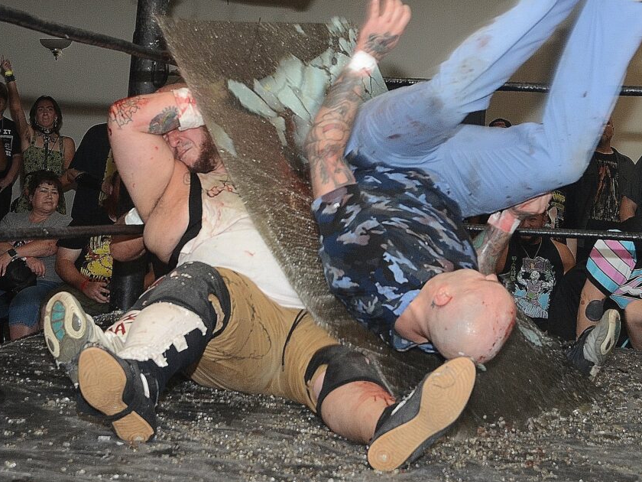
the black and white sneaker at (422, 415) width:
11 cm
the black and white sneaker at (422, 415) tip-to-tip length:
30 cm
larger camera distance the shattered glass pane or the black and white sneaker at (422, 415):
The shattered glass pane
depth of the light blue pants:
306 cm
